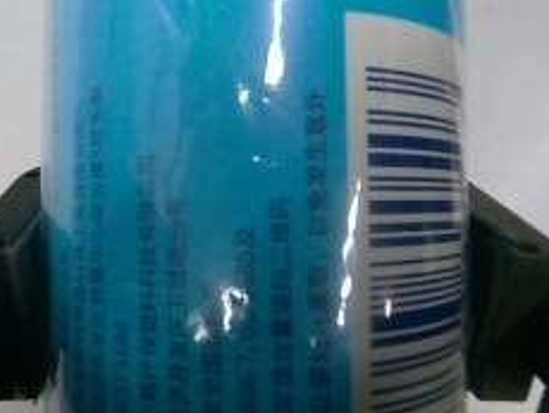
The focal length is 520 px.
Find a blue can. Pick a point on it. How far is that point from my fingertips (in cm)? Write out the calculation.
Where the fingertips would meet: at (249, 219), depth ≈ 11.2 cm
Blue can: at (256, 187), depth ≈ 6.1 cm
Forward = object depth − fingertip depth = 6.1 − 11.2 = -5.1 cm
Right of the fingertips ≈ -0.4 cm
Down from the fingertips ≈ -0.5 cm
Distance = √(forward² + right² + down²) = √((-5.1)² + (-0.4)² + (-0.5)²) = 5.1 cm
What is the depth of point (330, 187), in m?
0.062
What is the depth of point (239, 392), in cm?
6.0
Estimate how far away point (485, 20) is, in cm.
13.0
